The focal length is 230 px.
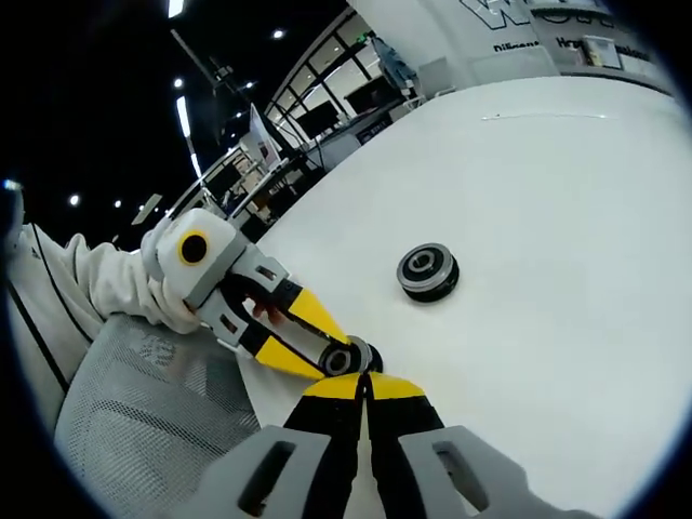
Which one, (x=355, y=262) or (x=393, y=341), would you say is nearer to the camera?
(x=393, y=341)

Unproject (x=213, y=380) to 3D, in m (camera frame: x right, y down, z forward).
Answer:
(-0.173, 0.138, 0.209)

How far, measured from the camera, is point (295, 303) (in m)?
0.152

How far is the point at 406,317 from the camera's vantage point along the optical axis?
0.154 meters

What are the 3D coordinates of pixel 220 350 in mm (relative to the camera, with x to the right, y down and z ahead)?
(-199, 123, 271)

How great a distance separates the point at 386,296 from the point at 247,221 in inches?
151.93

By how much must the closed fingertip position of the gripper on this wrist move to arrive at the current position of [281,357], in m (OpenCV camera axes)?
(-0.053, -0.003, 0.007)

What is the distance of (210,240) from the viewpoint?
0.494ft

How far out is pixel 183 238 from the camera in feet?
0.441

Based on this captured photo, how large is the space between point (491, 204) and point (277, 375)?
24.9cm

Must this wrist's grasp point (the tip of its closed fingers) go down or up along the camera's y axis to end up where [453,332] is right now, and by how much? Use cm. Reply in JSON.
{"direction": "up", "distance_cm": 2.1}

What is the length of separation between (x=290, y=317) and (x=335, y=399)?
92 mm

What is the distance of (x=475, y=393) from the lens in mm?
92

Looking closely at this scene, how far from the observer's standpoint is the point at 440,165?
0.286 meters

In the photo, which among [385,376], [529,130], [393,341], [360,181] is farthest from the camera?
[360,181]

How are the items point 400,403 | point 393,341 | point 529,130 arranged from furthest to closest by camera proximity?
1. point 529,130
2. point 393,341
3. point 400,403

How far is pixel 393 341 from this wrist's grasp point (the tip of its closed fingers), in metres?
0.031

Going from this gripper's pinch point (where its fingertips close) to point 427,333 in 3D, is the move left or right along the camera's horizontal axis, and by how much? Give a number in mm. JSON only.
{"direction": "right", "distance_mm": 40}

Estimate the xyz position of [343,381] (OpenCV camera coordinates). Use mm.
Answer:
(-7, 53, 95)

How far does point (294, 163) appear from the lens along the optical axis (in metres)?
0.728

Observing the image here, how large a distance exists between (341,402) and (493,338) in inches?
3.46

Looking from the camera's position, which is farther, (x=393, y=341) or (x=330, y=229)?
(x=330, y=229)

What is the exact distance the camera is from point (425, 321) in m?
0.142

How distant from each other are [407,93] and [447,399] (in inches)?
105.41

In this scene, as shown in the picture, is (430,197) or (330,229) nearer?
(430,197)

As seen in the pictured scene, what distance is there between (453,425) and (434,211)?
193 millimetres

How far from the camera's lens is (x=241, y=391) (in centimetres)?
21.3
